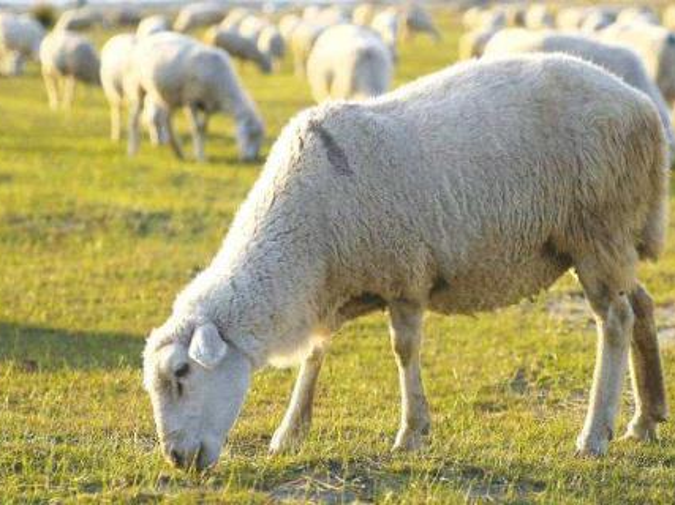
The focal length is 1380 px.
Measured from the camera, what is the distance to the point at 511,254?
7.19 metres

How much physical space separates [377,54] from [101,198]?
337 inches

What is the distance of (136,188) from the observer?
59.7ft

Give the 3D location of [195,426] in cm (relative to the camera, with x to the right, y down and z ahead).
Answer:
(-64, 79, 629)

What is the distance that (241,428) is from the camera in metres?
8.09

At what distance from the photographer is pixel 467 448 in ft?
23.8

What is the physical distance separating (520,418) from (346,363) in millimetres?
1986

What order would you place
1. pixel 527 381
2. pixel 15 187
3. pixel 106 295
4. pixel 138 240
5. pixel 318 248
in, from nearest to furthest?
pixel 318 248
pixel 527 381
pixel 106 295
pixel 138 240
pixel 15 187

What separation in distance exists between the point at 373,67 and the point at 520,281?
682 inches

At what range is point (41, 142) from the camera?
23.6 m

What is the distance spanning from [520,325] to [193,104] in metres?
11.3

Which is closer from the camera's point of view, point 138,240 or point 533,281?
point 533,281

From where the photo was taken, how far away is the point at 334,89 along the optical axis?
25093 mm

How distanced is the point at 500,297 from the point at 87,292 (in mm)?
6250

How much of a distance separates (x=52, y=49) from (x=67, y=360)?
23513 millimetres

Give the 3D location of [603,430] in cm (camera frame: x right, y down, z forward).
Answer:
(143, 96, 733)

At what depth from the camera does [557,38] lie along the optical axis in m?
20.5

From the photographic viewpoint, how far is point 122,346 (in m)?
10.8

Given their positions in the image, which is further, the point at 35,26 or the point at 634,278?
the point at 35,26

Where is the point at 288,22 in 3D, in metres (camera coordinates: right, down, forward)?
(-2.08, -9.82, 59.09)

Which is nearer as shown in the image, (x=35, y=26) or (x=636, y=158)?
(x=636, y=158)

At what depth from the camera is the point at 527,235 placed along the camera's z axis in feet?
23.6

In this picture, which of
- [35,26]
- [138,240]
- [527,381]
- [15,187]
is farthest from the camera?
[35,26]
